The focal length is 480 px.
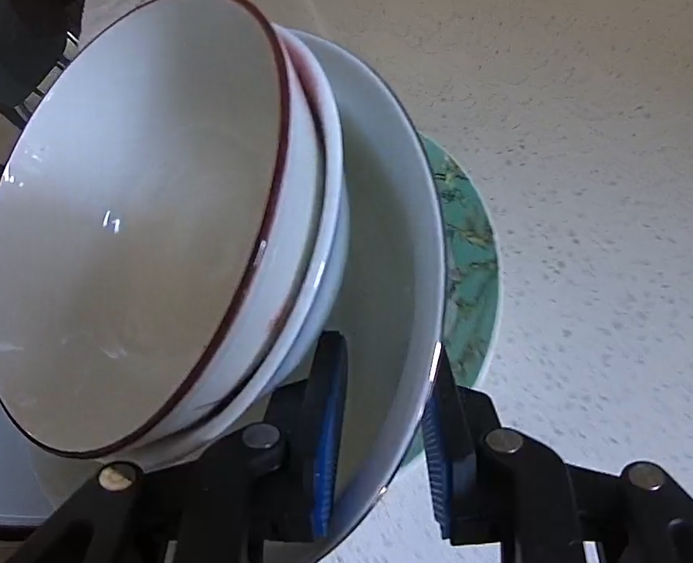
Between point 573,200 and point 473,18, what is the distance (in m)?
0.154

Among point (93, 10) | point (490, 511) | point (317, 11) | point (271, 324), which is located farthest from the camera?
point (93, 10)

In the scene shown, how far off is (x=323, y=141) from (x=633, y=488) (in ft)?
0.304

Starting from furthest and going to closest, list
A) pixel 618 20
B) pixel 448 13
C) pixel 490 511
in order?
pixel 448 13
pixel 618 20
pixel 490 511

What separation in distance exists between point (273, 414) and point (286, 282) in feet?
0.089

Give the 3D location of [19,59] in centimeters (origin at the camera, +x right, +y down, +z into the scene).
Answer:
(-140.5, -87.3, 148.6)

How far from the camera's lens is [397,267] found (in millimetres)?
111

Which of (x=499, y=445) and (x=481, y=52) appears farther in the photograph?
(x=481, y=52)

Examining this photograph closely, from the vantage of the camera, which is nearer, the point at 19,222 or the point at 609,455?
the point at 19,222

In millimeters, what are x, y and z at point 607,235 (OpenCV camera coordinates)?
(128, -20, 207)

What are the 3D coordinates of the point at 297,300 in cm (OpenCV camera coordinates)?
(-1.0, 0.4, 9.8)

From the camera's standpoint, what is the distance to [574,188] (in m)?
0.221

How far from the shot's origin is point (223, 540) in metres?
0.061

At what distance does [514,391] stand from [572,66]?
0.626ft

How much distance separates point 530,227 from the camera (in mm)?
224

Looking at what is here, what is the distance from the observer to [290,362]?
0.338ft

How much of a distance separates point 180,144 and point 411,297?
97mm

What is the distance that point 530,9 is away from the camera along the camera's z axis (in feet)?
0.859

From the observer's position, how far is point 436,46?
28.4 centimetres

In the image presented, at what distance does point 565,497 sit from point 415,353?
0.154 feet

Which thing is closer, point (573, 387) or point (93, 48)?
point (93, 48)

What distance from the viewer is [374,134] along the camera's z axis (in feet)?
0.378

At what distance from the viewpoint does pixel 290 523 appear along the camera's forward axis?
7.3 cm
